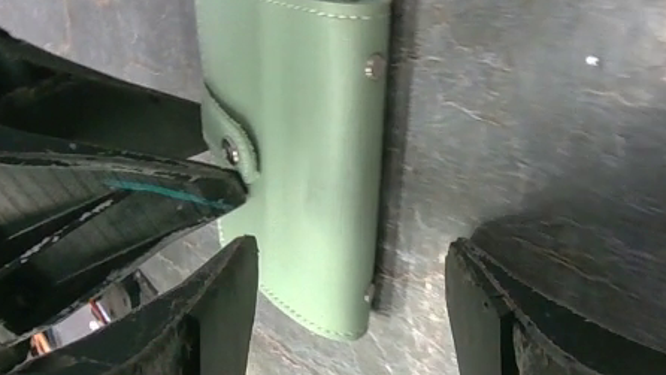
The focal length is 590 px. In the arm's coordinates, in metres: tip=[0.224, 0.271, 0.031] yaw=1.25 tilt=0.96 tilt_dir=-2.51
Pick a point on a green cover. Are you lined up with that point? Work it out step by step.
Green cover: at (293, 97)
Going straight down, the gripper lands at: (413, 223)
Error right in the picture: about -0.028 m
Error up in the picture: about 0.034 m
Picture right, in the arm's axes = (cos(yaw), sin(yaw)) = (cos(1.25), sin(1.25)) = (0.315, 0.949)
Picture up, in the arm's axes = (-sin(yaw), cos(yaw)) = (-0.949, 0.315)
Move = error right * picture right + error up * picture up = -0.028 * (0.315, 0.949) + 0.034 * (-0.949, 0.315) = (-0.041, -0.016) m
New position = tip + move = (0.224, 0.271) + (-0.041, -0.016) = (0.183, 0.255) m
Length of the move = sqrt((-0.041)^2 + (-0.016)^2) = 0.044 m
Lined up (within 0.02 m)? 0.044 >= 0.02, so no
